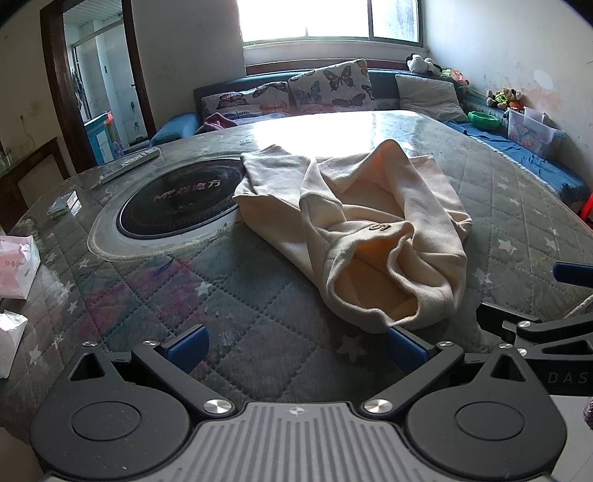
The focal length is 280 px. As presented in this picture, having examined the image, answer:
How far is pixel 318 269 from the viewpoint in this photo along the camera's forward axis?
203 mm

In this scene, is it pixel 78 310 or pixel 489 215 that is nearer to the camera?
pixel 78 310

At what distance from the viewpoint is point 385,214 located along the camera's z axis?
25.7 cm

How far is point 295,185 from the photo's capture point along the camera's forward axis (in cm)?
33.8

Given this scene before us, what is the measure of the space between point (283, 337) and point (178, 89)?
83.88 inches

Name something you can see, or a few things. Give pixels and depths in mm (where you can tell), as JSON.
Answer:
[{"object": "cream garment", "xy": [370, 219]}, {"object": "small box", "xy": [62, 204]}, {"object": "quilted round table", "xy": [230, 296], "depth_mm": 223}, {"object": "round black cooktop", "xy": [178, 200], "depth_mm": 369}]

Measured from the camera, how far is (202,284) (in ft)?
0.775

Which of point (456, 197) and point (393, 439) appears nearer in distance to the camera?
point (393, 439)

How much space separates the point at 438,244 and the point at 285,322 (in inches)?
5.15

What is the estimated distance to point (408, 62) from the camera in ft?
6.238

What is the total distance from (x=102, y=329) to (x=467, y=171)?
0.531m

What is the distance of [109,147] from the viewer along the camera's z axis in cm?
260.3

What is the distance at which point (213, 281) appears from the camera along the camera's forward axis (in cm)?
23.7

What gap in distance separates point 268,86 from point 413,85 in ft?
3.807

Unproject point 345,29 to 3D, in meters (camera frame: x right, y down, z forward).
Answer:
(0.497, -2.403, 2.084)

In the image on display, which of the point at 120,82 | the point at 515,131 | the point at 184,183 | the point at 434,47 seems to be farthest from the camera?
the point at 120,82

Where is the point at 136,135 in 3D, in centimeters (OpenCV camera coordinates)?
(-245.7, -190.1, 335.4)

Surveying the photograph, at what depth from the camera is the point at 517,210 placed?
0.287 m
